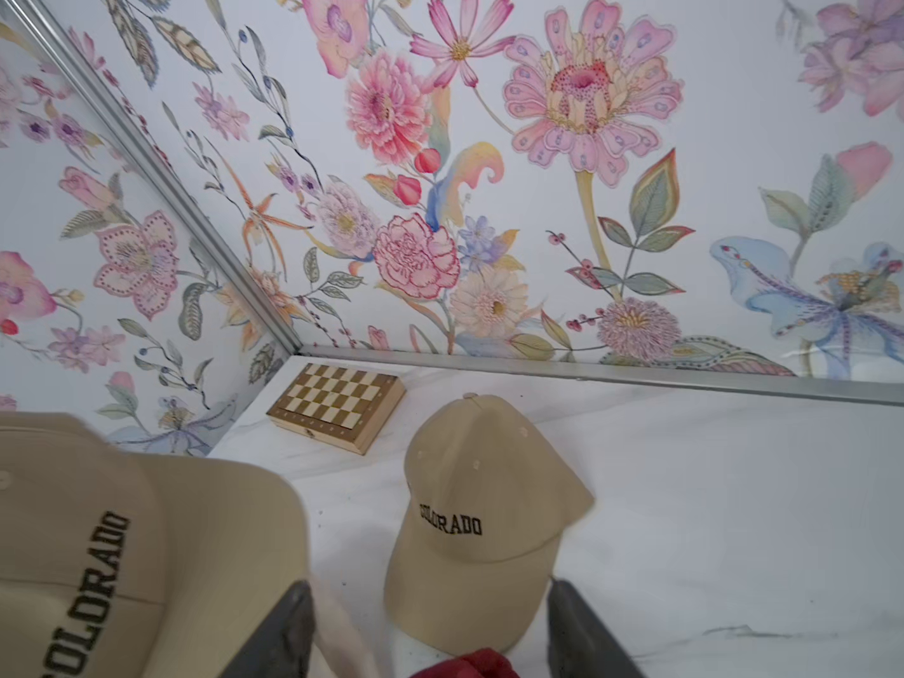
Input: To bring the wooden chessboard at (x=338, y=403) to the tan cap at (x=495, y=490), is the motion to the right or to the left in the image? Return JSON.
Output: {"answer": "right"}
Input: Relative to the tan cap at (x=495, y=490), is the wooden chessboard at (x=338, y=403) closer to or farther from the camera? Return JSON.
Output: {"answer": "farther"}
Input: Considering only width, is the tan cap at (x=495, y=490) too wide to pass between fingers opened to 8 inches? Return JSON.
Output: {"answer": false}
